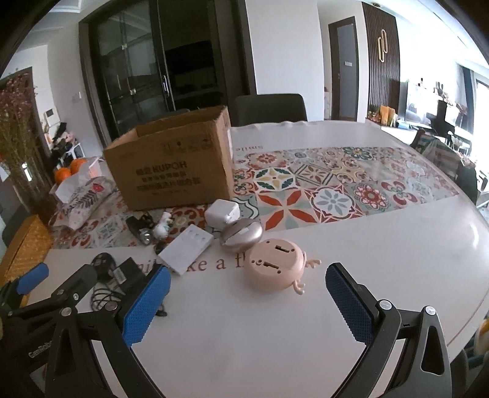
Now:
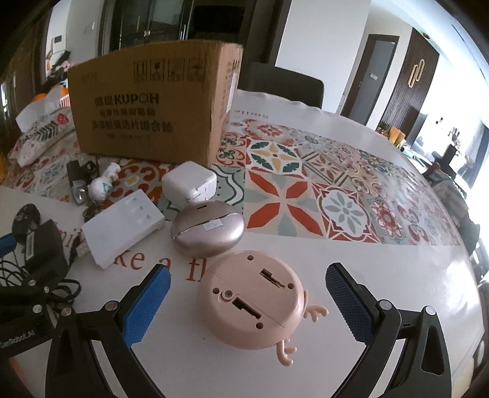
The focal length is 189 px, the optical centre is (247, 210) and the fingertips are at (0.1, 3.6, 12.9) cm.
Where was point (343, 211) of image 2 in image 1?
[331, 202]
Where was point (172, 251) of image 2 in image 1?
[223, 254]
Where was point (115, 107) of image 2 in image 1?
[154, 174]
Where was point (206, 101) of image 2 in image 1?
[217, 159]
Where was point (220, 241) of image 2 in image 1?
[250, 239]
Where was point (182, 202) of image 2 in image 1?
[221, 225]
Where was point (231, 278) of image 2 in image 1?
[259, 253]
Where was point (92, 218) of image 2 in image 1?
[163, 249]
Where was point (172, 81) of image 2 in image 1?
[192, 151]
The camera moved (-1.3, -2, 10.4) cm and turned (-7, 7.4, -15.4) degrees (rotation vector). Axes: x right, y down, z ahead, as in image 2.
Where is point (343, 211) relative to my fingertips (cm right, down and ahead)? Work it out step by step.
In image 1: (331, 202)
Lens distortion: small
With the camera's turn undone = (331, 202) rotated by (7, -7.4, 15.4) degrees = (306, 198)
Parallax in x = 306 - 343 = -37 px
Pixels from centre = 306 - 247 = 59 px
Depth = (focal length · move right - pixels from centre · move ahead) / parallax = (189 · (-1.3) - 59 · 10.4) / (-37) = (-245.7 - 613.6) / (-37) = -859.3 / (-37) = 23.2 cm
Right of the camera ≈ 13.0 cm
Down from the camera ≈ 0.1 cm
Offset = (right, down, depth) - fingertips = (13.0, 0.1, 23.2) - (0.1, 3.6, 12.9) = (12.9, -3.5, 10.3) cm
Would closing now pinch that exact spot? no
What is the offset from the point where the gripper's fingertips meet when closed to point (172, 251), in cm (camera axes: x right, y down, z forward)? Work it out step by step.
In image 1: (223, 254)
Lens distortion: small
With the camera's turn undone = (223, 254) rotated by (7, -7.4, 15.4) degrees = (191, 220)
Parallax in y = 220 - 251 = -31 px
Pixels from centre = 220 - 210 = 10 px
Depth = (focal length · move down - pixels from centre · move ahead) / parallax = (189 · (-2) - 10 · 10.4) / (-31) = (-378 - 104) / (-31) = -482 / (-31) = 15.5 cm
Right of the camera ≈ -6.6 cm
Down from the camera ≈ 3.6 cm
Offset = (right, down, depth) - fingertips = (-6.6, 3.6, 15.5) - (0.1, 3.6, 12.9) = (-6.7, 0.0, 2.6) cm
Would closing now pinch that exact spot? no
